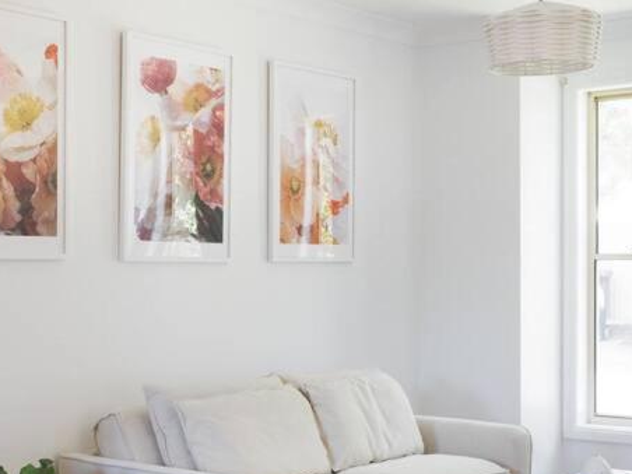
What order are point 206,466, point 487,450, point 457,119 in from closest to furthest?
1. point 206,466
2. point 487,450
3. point 457,119

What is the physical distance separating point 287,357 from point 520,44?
7.24 ft

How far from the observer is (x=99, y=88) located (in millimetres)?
4799

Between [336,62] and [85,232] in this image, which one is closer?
[85,232]

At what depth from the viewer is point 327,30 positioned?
19.5ft

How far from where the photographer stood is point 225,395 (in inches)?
186

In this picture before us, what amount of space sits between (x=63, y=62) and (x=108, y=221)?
2.16 feet

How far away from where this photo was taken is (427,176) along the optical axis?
6.57m

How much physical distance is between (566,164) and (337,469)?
8.12 feet

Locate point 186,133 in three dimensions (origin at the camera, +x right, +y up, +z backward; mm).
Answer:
(-559, 447, -5146)

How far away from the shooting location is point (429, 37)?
6.51 metres

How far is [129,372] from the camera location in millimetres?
4876

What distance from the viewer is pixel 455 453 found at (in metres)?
5.48

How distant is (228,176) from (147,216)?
54 cm

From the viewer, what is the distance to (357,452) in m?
5.02

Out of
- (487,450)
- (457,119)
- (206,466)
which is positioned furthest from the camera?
(457,119)

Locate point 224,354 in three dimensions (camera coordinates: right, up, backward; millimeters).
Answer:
(-411, -529, -5306)

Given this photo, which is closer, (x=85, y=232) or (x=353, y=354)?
(x=85, y=232)

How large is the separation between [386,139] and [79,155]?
215 centimetres

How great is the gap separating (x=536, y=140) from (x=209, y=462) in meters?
2.85

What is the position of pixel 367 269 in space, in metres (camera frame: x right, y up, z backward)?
(0.27, -0.17, -6.24)

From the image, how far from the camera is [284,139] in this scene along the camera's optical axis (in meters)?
5.67
